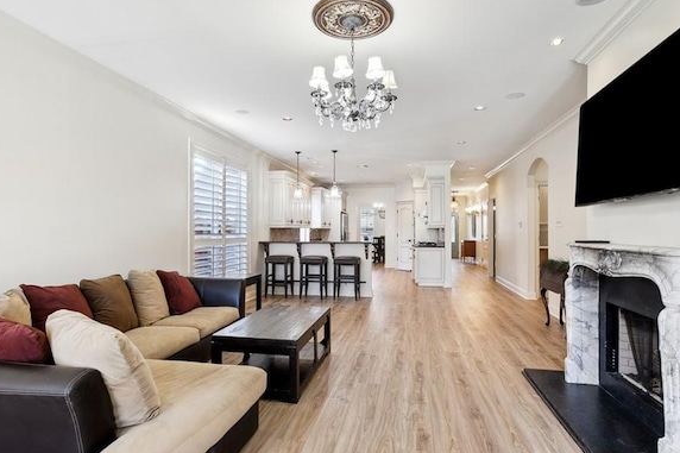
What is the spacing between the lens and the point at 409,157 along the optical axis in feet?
24.1

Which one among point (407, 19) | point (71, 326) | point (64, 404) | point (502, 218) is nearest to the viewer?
point (64, 404)

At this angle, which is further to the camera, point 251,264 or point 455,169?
point 455,169

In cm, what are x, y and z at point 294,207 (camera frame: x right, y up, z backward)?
(-99, 41, -785)

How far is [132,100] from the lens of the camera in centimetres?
380

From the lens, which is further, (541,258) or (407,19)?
(541,258)

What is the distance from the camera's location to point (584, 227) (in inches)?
170

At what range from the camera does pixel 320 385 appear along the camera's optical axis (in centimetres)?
290

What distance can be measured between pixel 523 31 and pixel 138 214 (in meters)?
3.96

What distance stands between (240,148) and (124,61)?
2.94 metres

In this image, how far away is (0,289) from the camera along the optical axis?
254 centimetres

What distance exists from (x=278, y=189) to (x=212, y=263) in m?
2.44

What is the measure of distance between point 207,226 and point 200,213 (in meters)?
0.26

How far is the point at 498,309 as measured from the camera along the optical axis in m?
5.60

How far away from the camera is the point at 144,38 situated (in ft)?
9.42

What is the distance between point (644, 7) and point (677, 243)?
5.06 feet

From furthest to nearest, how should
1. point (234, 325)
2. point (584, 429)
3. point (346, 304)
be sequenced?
point (346, 304)
point (234, 325)
point (584, 429)

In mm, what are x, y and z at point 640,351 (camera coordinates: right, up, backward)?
(2050, -852, -2409)

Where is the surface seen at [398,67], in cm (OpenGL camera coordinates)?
(54, 146, -331)

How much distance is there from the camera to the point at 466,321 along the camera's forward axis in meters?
4.90

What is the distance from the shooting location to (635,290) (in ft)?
7.35

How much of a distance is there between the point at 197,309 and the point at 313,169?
568 cm

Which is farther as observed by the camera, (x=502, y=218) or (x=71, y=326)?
(x=502, y=218)
